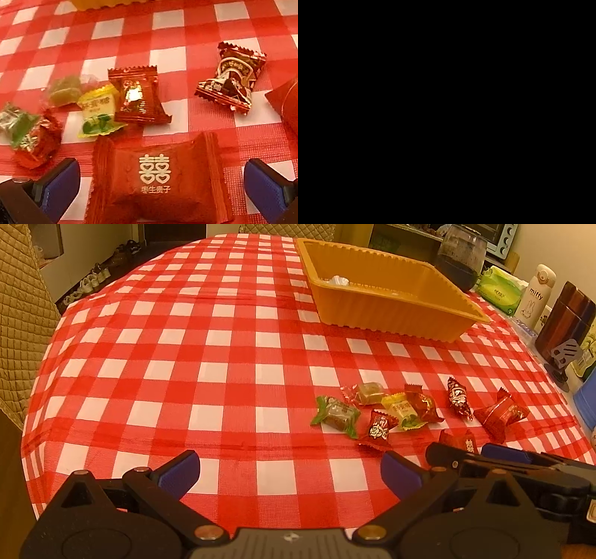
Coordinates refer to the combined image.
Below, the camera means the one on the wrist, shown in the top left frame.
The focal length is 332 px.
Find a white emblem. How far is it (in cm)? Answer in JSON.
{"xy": [155, 169], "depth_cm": 14.6}
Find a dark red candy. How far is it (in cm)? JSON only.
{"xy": [231, 76], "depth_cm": 19.5}
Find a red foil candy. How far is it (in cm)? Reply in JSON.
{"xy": [136, 97], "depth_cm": 19.6}
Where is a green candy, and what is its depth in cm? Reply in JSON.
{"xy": [14, 126], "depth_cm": 20.6}
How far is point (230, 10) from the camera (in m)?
0.278
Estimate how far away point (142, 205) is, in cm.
14.4
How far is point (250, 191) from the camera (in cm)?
12.5
